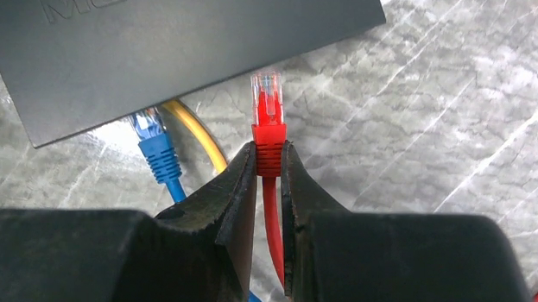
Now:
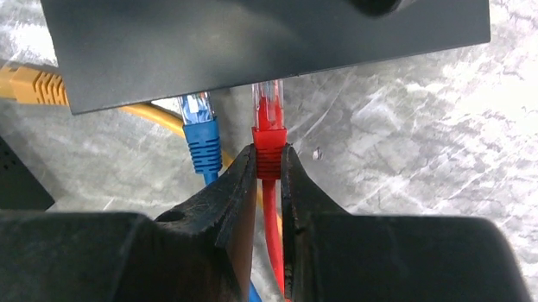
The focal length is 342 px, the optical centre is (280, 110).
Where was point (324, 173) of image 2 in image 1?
[245, 77]
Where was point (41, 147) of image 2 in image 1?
out of view
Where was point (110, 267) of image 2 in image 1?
on the gripper
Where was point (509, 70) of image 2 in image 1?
out of view
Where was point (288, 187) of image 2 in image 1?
on the gripper
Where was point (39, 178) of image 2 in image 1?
out of view
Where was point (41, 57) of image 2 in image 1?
out of view
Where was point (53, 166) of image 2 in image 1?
out of view
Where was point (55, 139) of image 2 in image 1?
out of view
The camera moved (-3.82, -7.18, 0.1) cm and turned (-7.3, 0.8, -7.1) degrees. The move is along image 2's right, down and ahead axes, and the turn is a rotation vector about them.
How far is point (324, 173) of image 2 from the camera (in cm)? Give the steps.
Match in image 1: (245, 77)
Lens distortion: small
With the camera's turn undone = (245, 77) rotated by (7.3, -0.8, 7.1) degrees = (247, 28)
Disparity in y = 28 − 173 = -145 px
Pixels from centre = 28 − 110 = -82 px
Depth = (focal length × move down − pixels from centre × move ahead) ÷ disparity = (342 × (-7.18) − (-82) × 0.1) ÷ (-145) = (-2455.56 − (-8.2)) ÷ (-145) = -2447.36 ÷ (-145) = 16.9 cm
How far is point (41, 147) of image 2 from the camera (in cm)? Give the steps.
Match in image 1: out of view, so can't triangulate
Depth ≈ 15.2 cm
